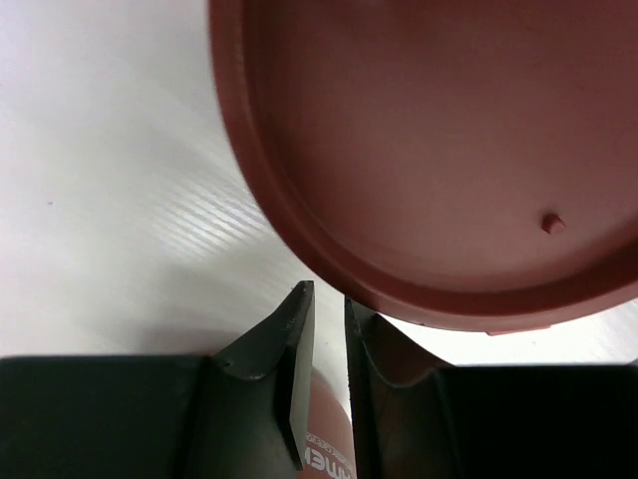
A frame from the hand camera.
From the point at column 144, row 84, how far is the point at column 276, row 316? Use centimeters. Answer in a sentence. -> The straight-line distance between the point at column 144, row 84 and the point at column 276, row 316 is 10.2 centimetres.
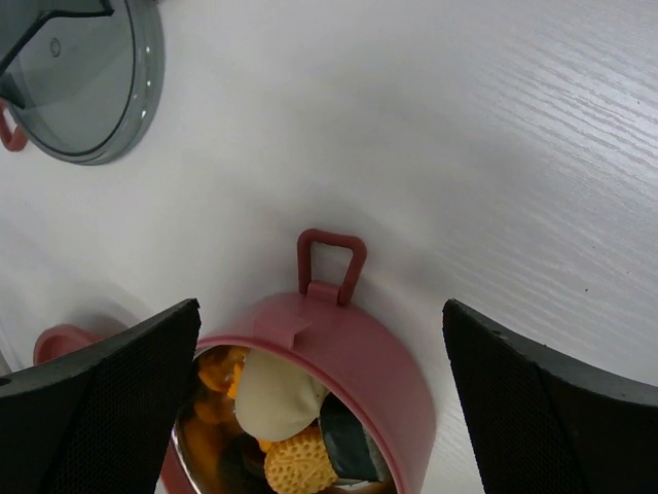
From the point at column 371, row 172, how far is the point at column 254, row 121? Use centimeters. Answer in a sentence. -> The straight-line distance between the point at column 371, row 172 and the point at column 254, row 121 is 7.3 centimetres.
